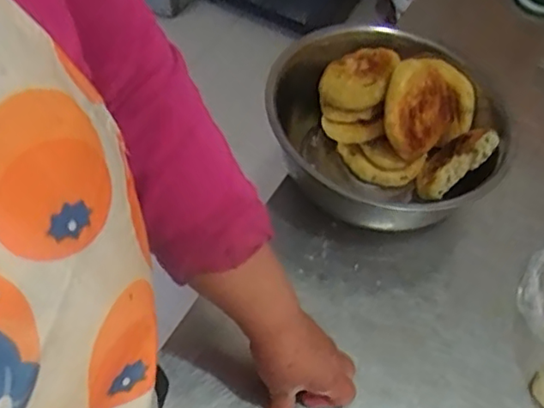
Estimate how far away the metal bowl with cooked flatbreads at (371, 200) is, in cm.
72.2
